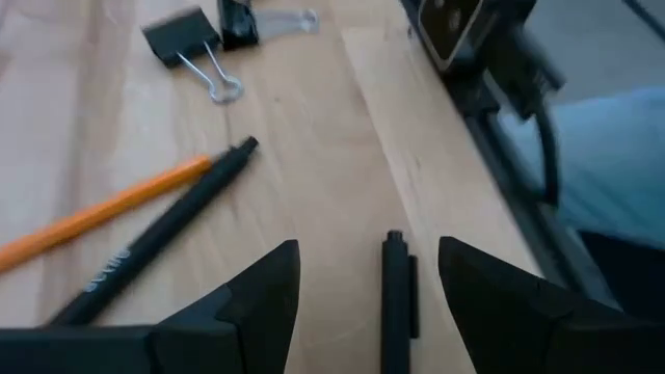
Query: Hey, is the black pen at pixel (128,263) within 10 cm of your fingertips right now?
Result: yes
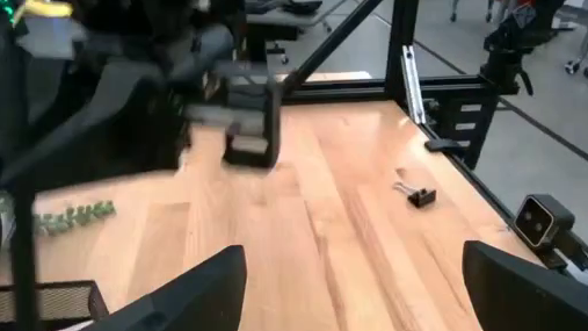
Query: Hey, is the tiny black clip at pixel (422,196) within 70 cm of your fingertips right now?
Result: yes
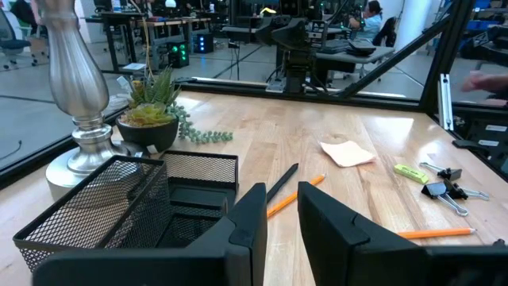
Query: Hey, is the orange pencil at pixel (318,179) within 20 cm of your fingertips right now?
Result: no
